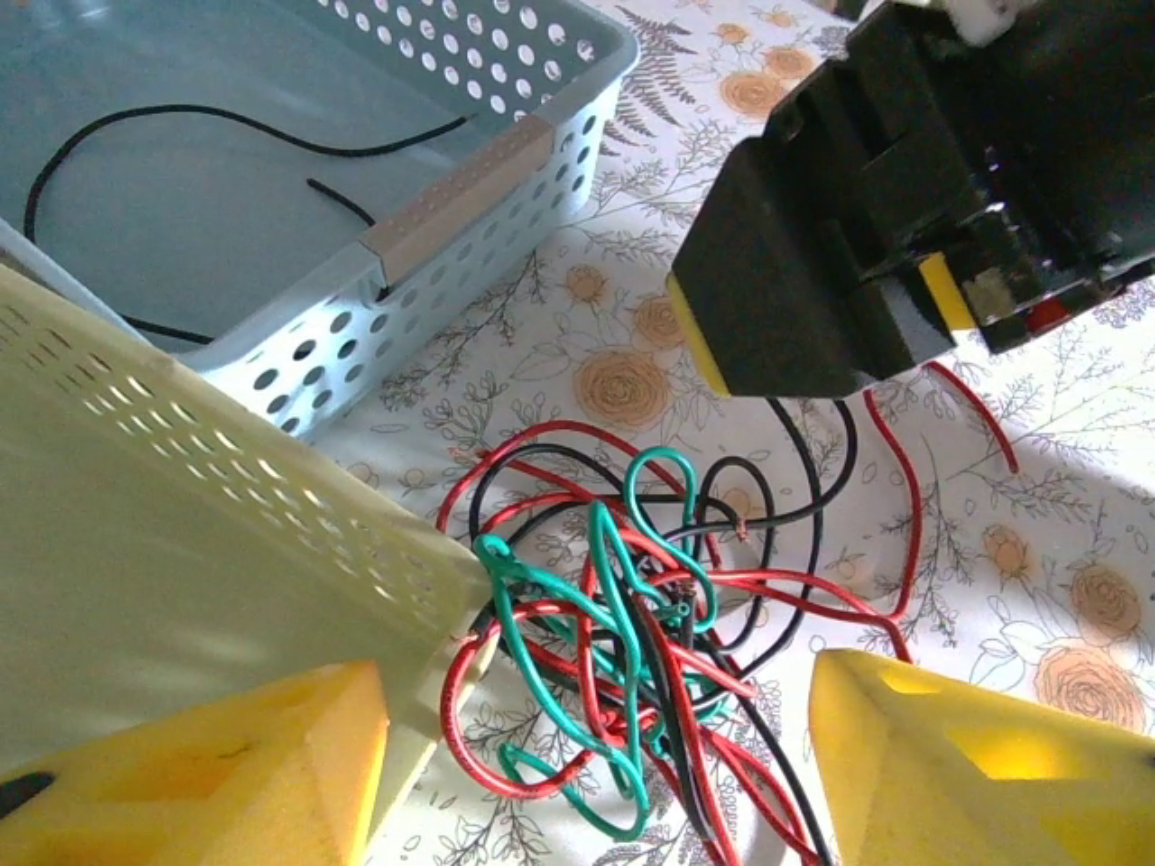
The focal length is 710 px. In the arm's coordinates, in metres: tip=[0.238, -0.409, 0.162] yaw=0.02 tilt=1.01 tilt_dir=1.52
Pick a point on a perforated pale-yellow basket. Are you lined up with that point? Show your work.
Perforated pale-yellow basket: at (190, 558)
Going straight down, the gripper lands at: (549, 779)
Offset right in the image: about -0.120 m
Offset up in the image: about 0.068 m
Image right, in the arm's axes = (cos(yaw), sin(yaw)) = (cos(0.02), sin(0.02)) = (1.000, 0.020)
Image up, in the arm's axes = (-sin(yaw), cos(yaw)) = (-0.020, 1.000)
Move = offset right * image right + offset up * image up = -0.120 * (1.000, 0.020) + 0.068 * (-0.020, 1.000) = (-0.121, 0.066) m
Target = tip + move = (0.238, -0.409) + (-0.121, 0.066) = (0.117, -0.343) m
Distance to move = sqrt((-0.121)^2 + 0.066^2) = 0.138 m
Lined up (within 0.02 m)? 0.138 >= 0.02, so no
